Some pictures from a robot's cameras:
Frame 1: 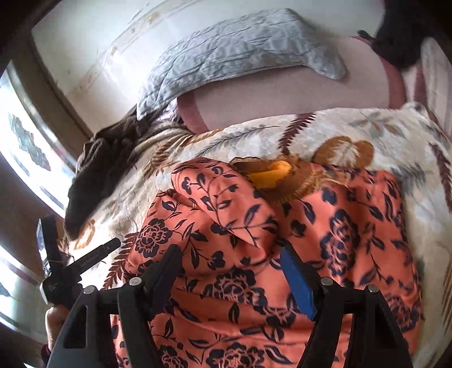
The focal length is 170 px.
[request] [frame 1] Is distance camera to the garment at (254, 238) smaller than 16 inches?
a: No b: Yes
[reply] b
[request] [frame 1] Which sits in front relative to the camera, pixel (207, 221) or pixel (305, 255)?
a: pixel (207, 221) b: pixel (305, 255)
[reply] b
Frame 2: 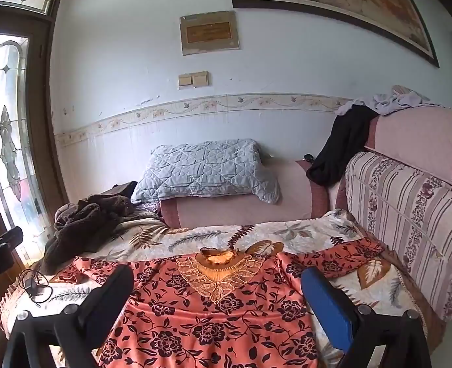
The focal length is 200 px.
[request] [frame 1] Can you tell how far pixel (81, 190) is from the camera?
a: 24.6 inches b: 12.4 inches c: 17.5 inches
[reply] c
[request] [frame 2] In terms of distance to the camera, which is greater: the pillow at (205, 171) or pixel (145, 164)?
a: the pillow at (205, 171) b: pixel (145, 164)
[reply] b
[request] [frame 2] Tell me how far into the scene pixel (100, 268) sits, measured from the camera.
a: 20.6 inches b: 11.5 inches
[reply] a
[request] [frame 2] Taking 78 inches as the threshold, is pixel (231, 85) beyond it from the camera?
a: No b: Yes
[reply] a
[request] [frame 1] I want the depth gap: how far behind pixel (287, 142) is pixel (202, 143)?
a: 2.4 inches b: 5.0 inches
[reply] b
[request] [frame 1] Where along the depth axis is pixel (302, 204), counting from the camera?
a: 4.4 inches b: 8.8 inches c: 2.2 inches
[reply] b
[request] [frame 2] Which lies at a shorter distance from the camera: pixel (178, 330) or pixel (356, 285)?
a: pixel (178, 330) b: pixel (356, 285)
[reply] a
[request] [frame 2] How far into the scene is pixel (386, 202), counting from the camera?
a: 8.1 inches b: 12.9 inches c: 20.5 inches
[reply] c
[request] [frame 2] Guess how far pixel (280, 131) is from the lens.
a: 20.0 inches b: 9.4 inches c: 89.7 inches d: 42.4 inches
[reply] d
